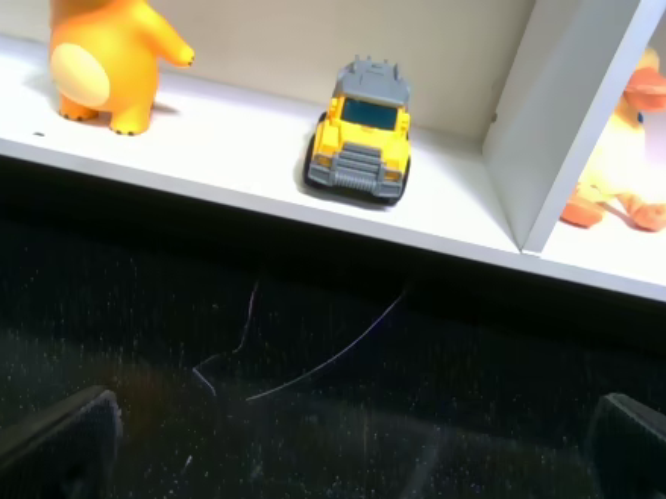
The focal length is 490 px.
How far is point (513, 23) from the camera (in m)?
0.395
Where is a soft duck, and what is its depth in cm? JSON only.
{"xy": [616, 152], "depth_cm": 33.3}
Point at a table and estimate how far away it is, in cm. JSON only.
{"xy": [304, 378], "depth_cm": 30.1}
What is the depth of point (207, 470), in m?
0.241
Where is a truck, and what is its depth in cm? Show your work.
Location: (363, 128)
Endpoints: (322, 118), (408, 138)
Apparent size = √((408 - 322)² + (138 - 118)²) = 88 px
Actual size ≈ 5.0 cm
Distance from the camera = focal length · actual size / apparent size = 490 · 5.0 / 88 = 27.8 cm
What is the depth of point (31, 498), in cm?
7.4
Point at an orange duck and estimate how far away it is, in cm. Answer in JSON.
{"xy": [109, 61], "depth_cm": 28.9}
